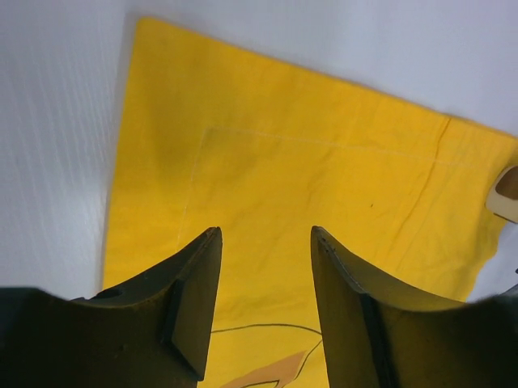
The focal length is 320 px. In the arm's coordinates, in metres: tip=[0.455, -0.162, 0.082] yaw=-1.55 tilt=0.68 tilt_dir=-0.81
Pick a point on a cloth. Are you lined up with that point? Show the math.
Cloth: at (263, 149)
Where the gripper would land, going straight down: (217, 191)
Error right in the image ≈ 0.032 m
Error up in the image ≈ 0.022 m
Image right, in the arm's axes = (cos(yaw), sin(yaw)) = (cos(-1.55), sin(-1.55)) = (0.021, -1.000)
Image up, in the arm's axes = (-sin(yaw), cos(yaw)) = (1.000, 0.021)
Move = error right × image right + error up × image up = 0.032 × (0.021, -1.000) + 0.022 × (1.000, 0.021) = (0.023, -0.032) m
Goal = tip + move = (0.455, -0.162) + (0.023, -0.032) = (0.478, -0.194) m
Length of the move = √(0.023² + (-0.032)²) = 0.039 m
Lined up (within 0.02 m)? 0.039 ≥ 0.02, so no
